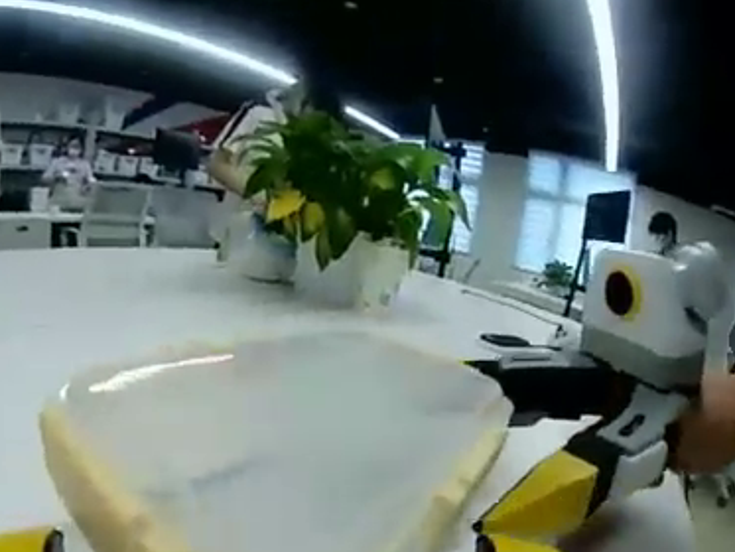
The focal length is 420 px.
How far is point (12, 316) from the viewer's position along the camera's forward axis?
0.31 meters

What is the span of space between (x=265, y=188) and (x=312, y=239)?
0.479 feet

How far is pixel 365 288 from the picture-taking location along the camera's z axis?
63.7cm

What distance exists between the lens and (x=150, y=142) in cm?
510.5

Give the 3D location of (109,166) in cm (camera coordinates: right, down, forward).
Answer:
(-329.6, -160.4, 465.6)

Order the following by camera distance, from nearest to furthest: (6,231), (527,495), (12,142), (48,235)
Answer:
(527,495), (6,231), (48,235), (12,142)

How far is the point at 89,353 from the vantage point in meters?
0.28

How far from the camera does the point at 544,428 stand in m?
0.34

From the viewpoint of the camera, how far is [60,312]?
14.18 inches

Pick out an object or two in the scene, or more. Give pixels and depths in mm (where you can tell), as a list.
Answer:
- yellow latch (111, 507)
- container (268, 468)
- plant (347, 202): 613 mm

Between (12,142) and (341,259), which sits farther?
(12,142)

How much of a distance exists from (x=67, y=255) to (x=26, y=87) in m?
4.96

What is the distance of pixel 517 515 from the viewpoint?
123mm

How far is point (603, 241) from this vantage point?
2.82 m

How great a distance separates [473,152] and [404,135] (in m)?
1.05

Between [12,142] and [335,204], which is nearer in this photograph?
[335,204]

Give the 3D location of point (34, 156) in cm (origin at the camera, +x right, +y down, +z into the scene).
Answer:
(-388.0, -168.8, 375.6)

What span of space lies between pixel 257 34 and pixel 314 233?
161.49 inches
